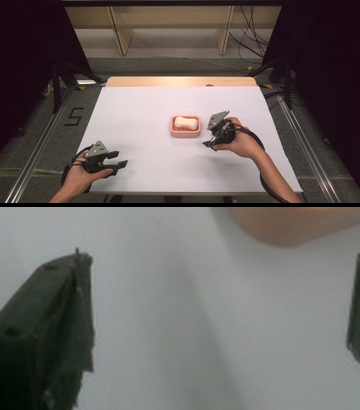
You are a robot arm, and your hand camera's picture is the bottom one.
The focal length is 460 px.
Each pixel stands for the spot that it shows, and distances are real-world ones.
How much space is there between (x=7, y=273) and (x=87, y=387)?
48 millimetres

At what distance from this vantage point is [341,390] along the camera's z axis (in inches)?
6.59

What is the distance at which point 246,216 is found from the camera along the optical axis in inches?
6.44

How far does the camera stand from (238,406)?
0.529ft

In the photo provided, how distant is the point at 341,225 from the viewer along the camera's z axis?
0.167 m

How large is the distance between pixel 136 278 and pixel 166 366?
3.2 cm

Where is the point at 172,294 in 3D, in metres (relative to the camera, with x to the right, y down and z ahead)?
(-0.003, -0.005, 0.164)

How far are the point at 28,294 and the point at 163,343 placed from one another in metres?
0.084

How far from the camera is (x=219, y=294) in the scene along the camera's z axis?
0.166 metres

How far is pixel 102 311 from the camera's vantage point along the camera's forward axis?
0.159 meters

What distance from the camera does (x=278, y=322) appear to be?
0.551ft

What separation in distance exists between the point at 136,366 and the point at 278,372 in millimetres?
50

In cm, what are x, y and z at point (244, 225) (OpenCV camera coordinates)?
(2.4, -3.1, 16.8)

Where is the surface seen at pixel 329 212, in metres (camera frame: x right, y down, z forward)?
(0.048, -0.031, 0.145)

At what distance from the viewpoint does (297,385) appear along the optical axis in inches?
6.51

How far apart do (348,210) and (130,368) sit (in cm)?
9.0

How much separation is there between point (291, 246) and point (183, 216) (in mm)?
42

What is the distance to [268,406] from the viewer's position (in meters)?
0.163
